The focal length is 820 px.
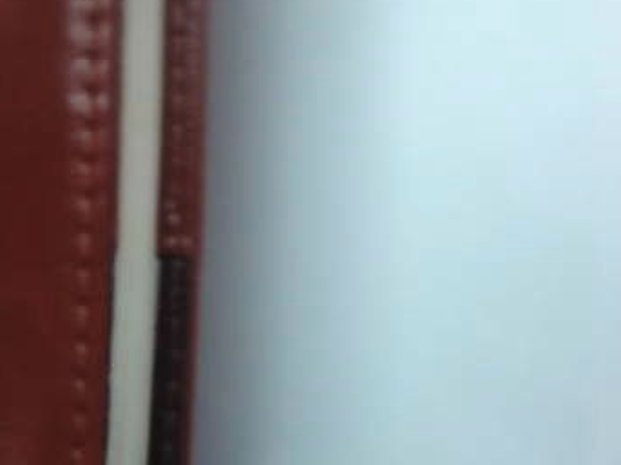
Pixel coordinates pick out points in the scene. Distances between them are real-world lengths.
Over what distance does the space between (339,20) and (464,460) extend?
0.072 metres

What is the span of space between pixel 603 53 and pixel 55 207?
7.6 cm

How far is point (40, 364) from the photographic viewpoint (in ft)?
0.318

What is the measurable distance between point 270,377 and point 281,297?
14mm

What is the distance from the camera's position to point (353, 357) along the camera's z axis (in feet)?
0.430

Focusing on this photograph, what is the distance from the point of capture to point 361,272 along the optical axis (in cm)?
13.2

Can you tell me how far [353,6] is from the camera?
13.7cm

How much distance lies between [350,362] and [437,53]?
0.163ft

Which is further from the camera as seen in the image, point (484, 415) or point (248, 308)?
point (248, 308)

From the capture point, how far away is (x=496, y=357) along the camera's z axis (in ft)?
0.395

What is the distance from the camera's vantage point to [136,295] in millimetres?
100

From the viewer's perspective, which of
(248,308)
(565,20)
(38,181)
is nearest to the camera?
(38,181)

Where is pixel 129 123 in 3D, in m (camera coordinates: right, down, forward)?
(-0.022, -0.013, 0.100)

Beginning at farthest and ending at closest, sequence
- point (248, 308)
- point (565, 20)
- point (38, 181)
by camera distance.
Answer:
point (248, 308)
point (565, 20)
point (38, 181)

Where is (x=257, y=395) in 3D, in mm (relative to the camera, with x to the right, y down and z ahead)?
(-9, 28, 139)

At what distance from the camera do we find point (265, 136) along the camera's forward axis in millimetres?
143

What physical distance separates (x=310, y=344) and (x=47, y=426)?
0.050 meters

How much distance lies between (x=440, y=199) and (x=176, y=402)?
51 millimetres

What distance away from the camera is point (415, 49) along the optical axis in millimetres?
131

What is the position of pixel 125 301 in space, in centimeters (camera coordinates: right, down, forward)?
(-2.3, 0.8, 9.9)

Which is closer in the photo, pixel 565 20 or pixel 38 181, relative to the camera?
pixel 38 181

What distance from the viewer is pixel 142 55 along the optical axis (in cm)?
10.1

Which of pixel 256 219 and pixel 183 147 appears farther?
pixel 256 219
